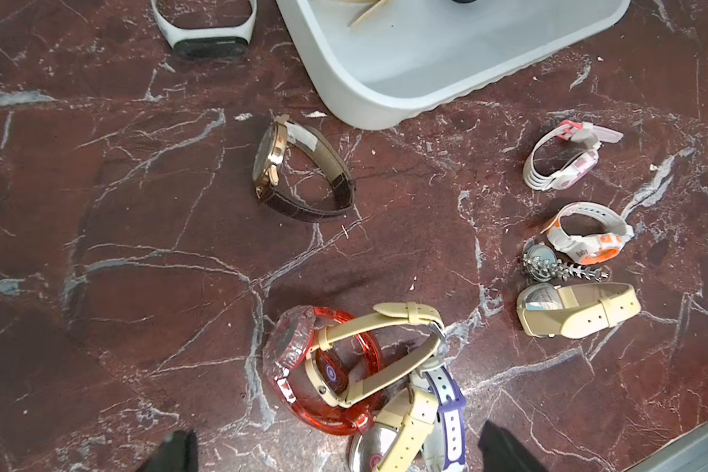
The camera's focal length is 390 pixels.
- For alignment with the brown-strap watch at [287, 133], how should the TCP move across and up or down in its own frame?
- left 3.0 cm and up 2.9 cm
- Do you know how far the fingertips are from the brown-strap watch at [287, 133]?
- around 17.1 cm
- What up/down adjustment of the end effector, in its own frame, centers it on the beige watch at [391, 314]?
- down 5.0 cm
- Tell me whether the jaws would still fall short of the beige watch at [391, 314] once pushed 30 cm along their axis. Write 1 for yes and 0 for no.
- 0
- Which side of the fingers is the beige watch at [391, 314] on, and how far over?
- right 3.0 cm
